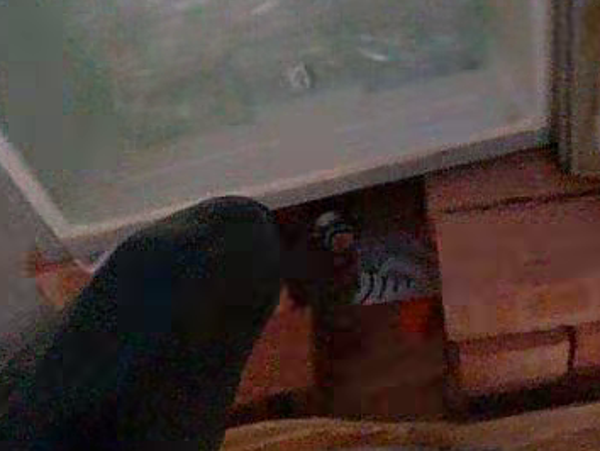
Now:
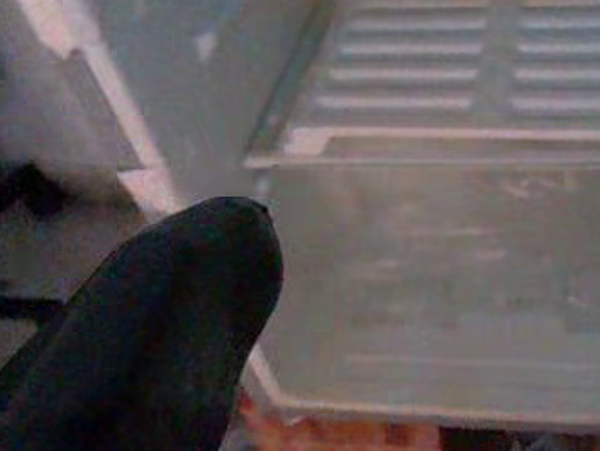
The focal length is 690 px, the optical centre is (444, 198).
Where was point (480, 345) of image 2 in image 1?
[284, 126]
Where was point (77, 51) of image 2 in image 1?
out of view
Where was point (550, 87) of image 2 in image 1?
out of view
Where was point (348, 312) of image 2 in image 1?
[131, 133]
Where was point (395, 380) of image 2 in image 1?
[199, 179]
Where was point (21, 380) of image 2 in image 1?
on the gripper
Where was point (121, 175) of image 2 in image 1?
out of view
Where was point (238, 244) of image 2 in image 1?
on the gripper
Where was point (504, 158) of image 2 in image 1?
out of view
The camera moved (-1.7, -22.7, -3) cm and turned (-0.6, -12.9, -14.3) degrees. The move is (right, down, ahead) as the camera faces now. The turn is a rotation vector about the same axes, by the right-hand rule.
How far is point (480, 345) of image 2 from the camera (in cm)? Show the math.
Same point in image 1: (284, 126)
Lens distortion: small
Without the rotation = (284, 126) rotated by (0.6, 12.9, 14.3) degrees = (463, 103)
Shift in y = 103 − 345 = -242 px
Pixels from centre = 103 − 198 = -95 px
Depth = (focal length × move down − pixels from centre × move ahead) / shift = (690 × (-22.7) − (-95) × (-3)) / (-242) = (-15663 − 285) / (-242) = -15948 / (-242) = 65.9 cm
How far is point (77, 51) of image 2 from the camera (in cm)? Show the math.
Same point in image 1: out of view, so can't triangulate
Depth ≈ 36.2 cm
